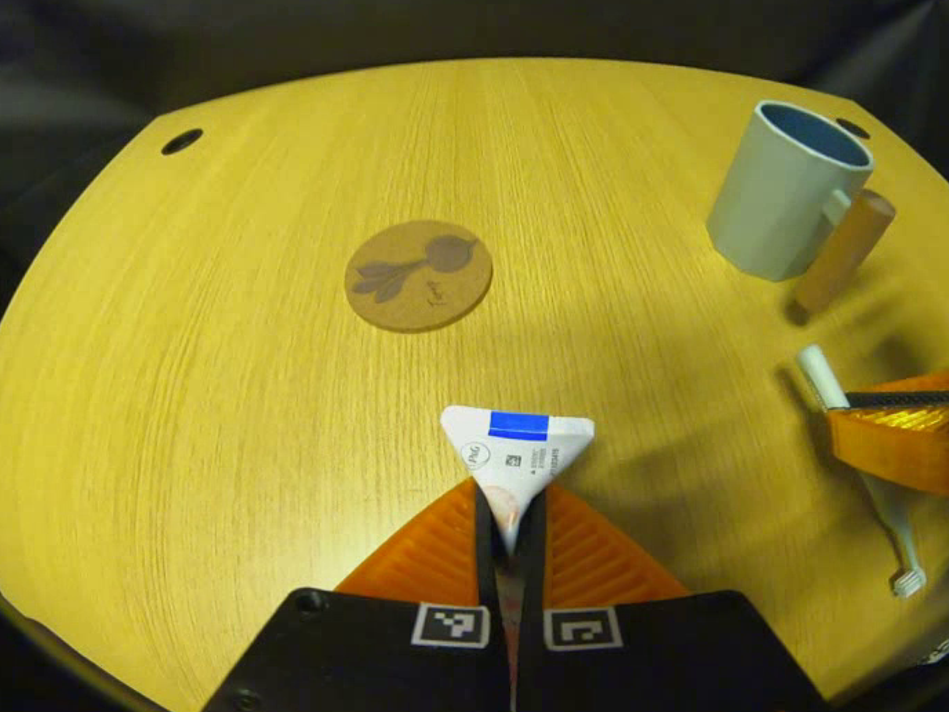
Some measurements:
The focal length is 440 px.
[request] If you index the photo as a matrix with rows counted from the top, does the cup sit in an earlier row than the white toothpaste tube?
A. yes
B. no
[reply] A
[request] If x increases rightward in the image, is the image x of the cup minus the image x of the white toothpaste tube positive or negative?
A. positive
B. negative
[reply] A
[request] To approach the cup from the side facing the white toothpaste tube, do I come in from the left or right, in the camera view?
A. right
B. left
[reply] B
